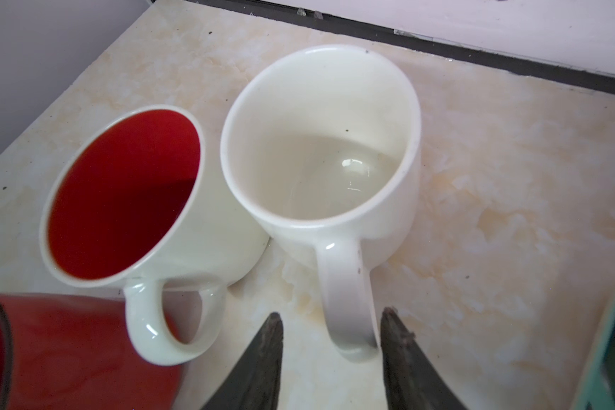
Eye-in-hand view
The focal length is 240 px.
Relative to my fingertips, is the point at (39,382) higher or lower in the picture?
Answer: lower
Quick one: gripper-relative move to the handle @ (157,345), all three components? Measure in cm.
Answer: left 7.5, down 1.4 and forward 0.0
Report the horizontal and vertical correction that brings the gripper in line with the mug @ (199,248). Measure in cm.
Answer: left 6.2 and up 1.6
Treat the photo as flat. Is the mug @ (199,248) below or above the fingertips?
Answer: above
